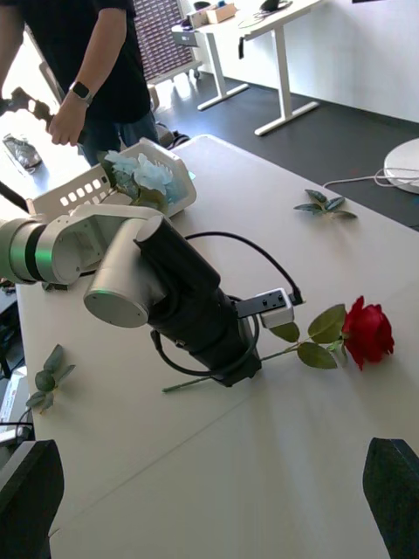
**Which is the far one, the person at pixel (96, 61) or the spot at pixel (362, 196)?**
The spot at pixel (362, 196).

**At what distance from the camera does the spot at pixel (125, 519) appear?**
Close to 41.6 cm.

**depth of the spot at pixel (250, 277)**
Its depth is about 64.2 cm.

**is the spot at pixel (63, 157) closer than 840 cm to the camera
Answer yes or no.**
yes

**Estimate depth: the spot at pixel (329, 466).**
Roughly 39.6 cm.

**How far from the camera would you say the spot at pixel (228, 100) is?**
343.7 cm or so.

